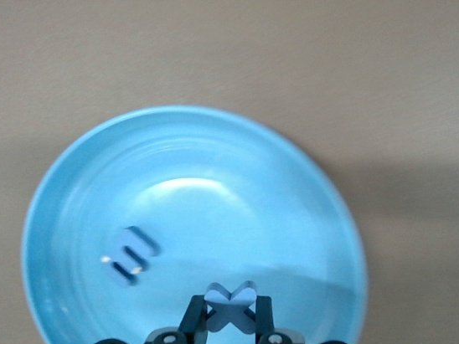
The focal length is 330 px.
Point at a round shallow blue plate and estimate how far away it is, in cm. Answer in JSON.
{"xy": [213, 200], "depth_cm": 19.5}
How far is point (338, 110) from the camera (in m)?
0.182
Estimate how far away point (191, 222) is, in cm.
19.9
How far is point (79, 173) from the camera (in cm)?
19.0
